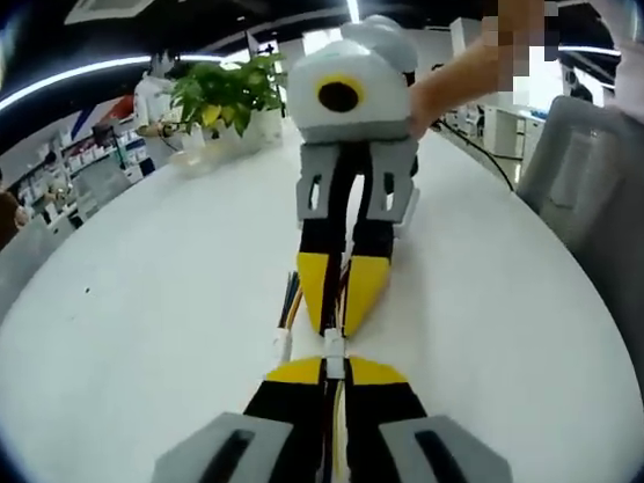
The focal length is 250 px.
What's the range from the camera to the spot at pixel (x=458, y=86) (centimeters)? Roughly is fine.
19
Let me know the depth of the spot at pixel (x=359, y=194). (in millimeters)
309
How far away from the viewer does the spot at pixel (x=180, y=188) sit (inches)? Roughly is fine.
20
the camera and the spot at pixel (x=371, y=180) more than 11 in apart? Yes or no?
No
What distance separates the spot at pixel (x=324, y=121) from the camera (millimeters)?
141
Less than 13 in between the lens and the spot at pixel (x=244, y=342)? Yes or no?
Yes
